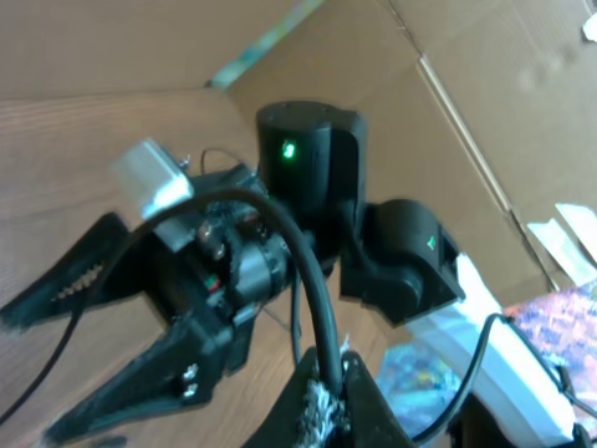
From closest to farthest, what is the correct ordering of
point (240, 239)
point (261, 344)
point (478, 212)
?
point (240, 239)
point (261, 344)
point (478, 212)

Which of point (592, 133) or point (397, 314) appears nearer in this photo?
point (397, 314)

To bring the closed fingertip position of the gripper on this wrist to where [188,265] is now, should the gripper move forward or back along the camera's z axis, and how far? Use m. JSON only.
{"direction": "forward", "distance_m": 0.138}

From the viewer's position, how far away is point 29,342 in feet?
1.57

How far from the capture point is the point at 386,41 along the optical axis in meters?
0.85

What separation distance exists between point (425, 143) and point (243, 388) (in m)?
0.62

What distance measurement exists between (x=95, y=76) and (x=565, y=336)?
3.645 feet

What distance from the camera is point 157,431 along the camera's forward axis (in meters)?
0.54

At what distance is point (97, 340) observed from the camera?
534mm

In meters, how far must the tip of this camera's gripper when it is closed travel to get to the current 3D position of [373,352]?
0.98

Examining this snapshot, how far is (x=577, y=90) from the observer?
0.73m

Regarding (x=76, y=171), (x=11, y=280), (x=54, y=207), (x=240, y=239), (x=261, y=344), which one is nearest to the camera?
(x=240, y=239)

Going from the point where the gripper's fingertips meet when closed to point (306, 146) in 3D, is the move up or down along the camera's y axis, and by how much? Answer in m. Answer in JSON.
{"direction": "up", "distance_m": 0.080}

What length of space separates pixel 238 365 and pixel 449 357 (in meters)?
0.17

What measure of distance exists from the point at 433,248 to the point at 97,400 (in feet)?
0.69

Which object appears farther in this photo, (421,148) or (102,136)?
(421,148)

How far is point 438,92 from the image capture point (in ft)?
2.74

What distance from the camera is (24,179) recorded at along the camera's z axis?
559 mm

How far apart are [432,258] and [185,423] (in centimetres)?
46.3

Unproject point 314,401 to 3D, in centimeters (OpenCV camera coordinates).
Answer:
(0.3, 3.0, 6.8)

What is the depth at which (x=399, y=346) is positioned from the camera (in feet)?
3.60

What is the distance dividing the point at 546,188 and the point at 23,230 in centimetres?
91.1

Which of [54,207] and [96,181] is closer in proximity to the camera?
[54,207]

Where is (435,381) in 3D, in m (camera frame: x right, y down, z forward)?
(0.382, 0.437, 1.087)

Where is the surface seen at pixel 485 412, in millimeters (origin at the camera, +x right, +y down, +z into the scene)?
(179, 180, 369)

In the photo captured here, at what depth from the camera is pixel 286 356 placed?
76.9 cm

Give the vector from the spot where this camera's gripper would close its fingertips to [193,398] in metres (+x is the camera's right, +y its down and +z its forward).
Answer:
(-0.066, 0.063, 0.135)
